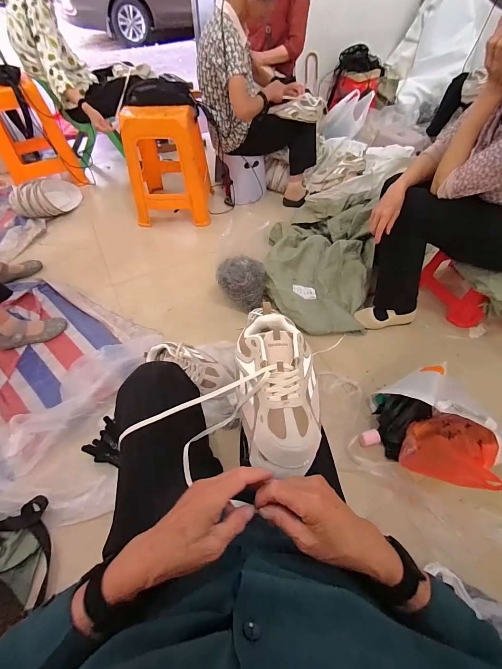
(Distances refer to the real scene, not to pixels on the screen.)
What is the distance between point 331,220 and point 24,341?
1.377m

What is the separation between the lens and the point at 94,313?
1231 millimetres

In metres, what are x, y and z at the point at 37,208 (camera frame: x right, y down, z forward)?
(-1.154, -0.681, 1.592)

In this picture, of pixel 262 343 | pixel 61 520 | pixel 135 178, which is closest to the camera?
pixel 262 343

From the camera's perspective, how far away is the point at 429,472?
2.333 feet

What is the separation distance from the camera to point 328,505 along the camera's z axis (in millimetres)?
303

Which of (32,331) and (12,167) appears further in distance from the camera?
(12,167)

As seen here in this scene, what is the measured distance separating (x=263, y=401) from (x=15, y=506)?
0.829 meters

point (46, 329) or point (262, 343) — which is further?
point (46, 329)

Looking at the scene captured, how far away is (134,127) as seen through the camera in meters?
1.264

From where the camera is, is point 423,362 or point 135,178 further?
point 135,178

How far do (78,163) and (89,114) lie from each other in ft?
1.441

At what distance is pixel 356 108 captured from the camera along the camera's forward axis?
1.878 m

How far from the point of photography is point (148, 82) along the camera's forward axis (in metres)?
1.236

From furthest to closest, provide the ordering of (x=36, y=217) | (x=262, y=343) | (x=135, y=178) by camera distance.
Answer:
(x=36, y=217) → (x=135, y=178) → (x=262, y=343)

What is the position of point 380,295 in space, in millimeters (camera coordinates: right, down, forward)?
(510, -155, 1164)

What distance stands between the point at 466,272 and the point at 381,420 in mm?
604

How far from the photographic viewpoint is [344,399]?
994 millimetres

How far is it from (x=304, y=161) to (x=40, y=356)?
5.287 ft

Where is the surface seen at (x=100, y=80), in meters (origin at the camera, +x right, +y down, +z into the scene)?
(-0.945, -1.593, 1.846)

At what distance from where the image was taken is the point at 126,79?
173.1 centimetres

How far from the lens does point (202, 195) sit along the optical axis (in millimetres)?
1506

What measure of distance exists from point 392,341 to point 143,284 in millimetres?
1082
